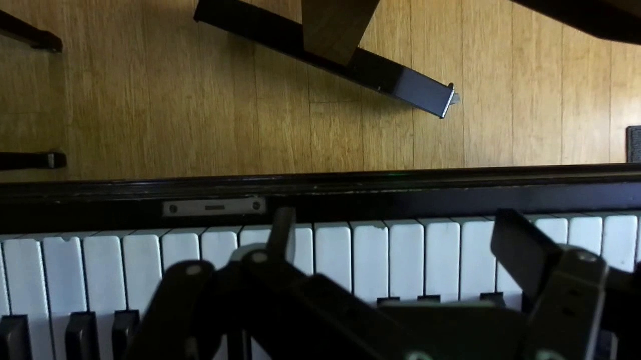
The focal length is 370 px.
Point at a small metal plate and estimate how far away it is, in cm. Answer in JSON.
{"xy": [252, 205], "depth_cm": 24.7}
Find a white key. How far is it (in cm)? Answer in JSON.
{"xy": [406, 229], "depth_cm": 23.2}
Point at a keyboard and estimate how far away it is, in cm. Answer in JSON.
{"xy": [401, 254], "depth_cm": 23.4}
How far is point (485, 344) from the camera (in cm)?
8.3
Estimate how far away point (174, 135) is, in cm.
93.3
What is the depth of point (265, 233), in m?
0.230
